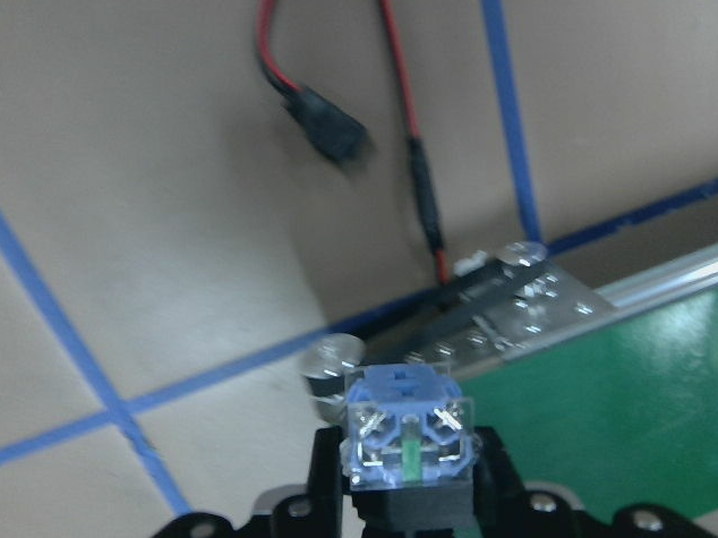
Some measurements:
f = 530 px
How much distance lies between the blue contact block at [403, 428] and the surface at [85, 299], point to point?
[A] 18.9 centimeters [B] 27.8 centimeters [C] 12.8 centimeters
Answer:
[A]
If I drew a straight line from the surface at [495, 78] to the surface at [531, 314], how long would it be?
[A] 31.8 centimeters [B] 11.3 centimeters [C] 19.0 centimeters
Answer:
[B]
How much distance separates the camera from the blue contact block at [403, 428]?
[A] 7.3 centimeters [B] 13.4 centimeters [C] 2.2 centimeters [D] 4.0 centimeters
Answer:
[B]
